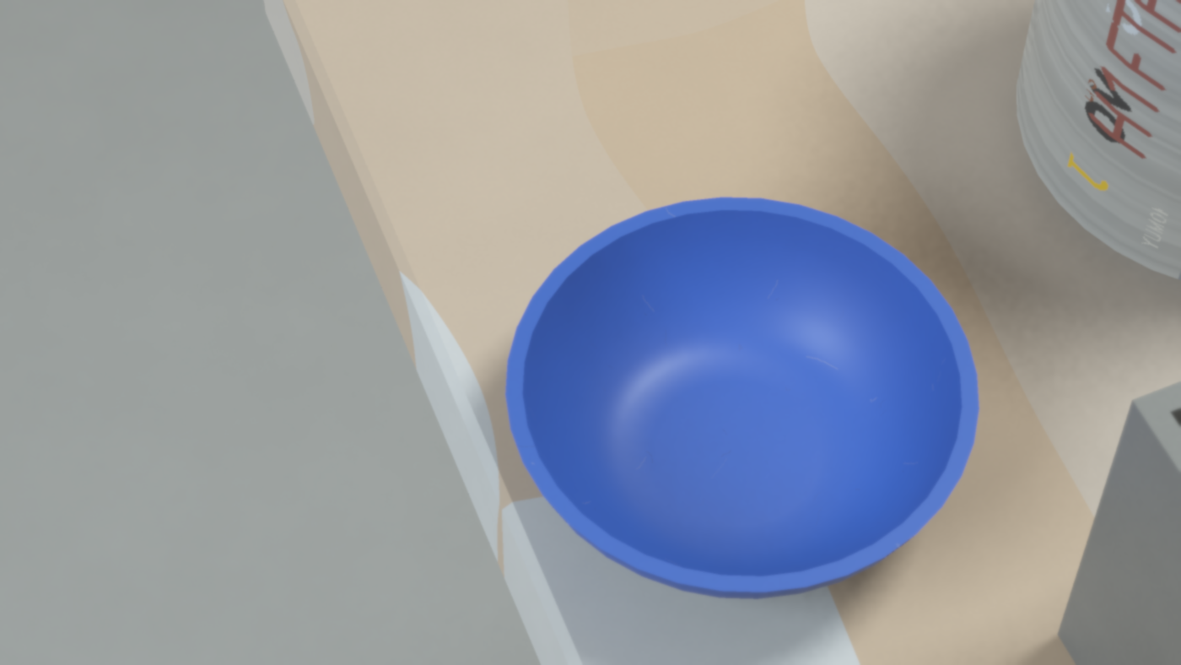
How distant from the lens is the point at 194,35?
1511mm

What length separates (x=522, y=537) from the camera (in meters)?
0.470

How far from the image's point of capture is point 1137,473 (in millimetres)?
404

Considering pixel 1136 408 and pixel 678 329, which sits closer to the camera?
pixel 1136 408

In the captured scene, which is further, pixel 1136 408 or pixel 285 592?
pixel 285 592

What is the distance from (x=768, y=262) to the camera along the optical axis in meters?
0.484

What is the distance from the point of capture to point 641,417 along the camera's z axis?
47.9 cm

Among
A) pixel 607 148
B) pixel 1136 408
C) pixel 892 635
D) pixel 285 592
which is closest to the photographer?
pixel 1136 408

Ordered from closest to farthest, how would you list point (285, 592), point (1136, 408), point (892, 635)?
1. point (1136, 408)
2. point (892, 635)
3. point (285, 592)

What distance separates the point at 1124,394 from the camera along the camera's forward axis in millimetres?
487

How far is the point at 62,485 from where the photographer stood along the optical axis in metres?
1.337

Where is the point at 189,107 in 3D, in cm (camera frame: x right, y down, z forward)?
(-22.7, -12.7, 148.0)

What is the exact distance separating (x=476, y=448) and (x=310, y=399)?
0.895 m

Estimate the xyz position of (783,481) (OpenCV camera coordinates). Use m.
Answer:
(0.035, 0.027, 0.471)

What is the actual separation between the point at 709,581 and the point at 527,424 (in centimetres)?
4.4

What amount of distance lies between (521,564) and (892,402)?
7.3cm

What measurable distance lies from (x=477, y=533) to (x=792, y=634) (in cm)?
87.0

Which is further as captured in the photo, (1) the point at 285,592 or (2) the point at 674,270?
(1) the point at 285,592

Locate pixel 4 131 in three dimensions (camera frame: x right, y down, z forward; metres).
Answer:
(-0.330, -0.113, 1.469)

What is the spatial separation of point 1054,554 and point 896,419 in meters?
0.037

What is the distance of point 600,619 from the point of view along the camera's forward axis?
0.460 metres

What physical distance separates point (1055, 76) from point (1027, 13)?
0.057 metres

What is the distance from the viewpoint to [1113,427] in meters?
0.483
